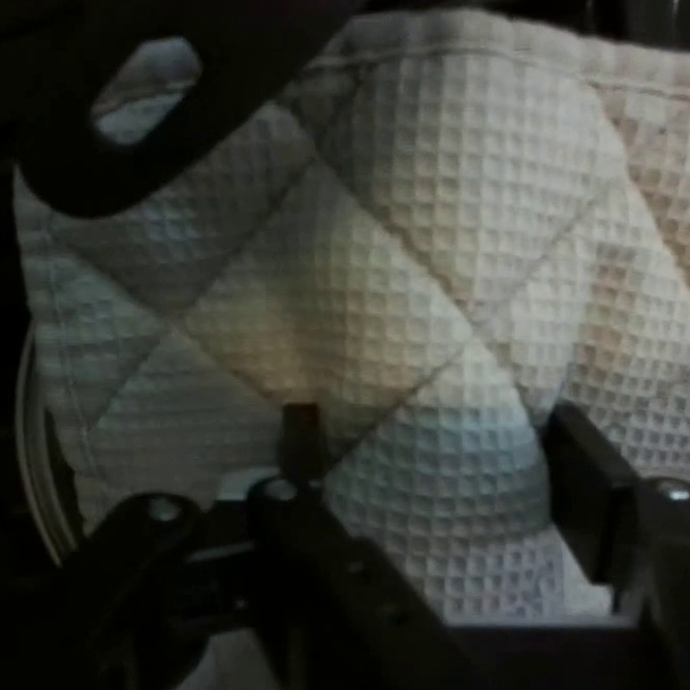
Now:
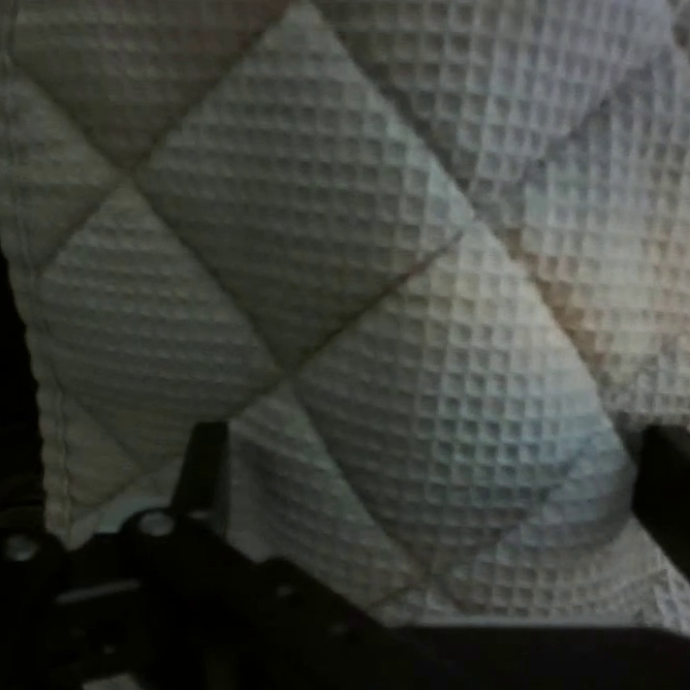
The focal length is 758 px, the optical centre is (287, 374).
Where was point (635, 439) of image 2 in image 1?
moved
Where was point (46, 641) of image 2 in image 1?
on the gripper
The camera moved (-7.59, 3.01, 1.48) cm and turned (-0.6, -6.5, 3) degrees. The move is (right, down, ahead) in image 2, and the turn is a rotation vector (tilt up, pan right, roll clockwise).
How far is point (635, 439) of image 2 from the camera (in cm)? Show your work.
Match in image 1: it moved, so can't triangulate
Estimated depth: about 14.9 cm
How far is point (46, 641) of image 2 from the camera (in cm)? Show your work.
Match in image 1: it moves with the camera, so can't triangulate
Estimated depth: about 10.3 cm
